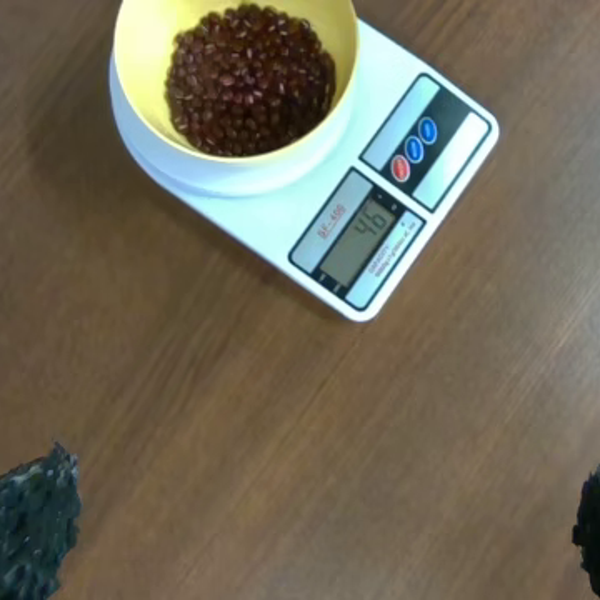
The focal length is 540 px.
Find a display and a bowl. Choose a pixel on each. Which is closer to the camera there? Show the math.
Display: at (372, 224), depth ≈ 32.0 cm
Bowl: at (249, 180), depth ≈ 29.0 cm
Depths: 29.0 < 32.0
Answer: bowl
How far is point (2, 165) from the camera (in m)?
0.342
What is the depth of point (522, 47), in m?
0.353
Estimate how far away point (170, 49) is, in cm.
29.9
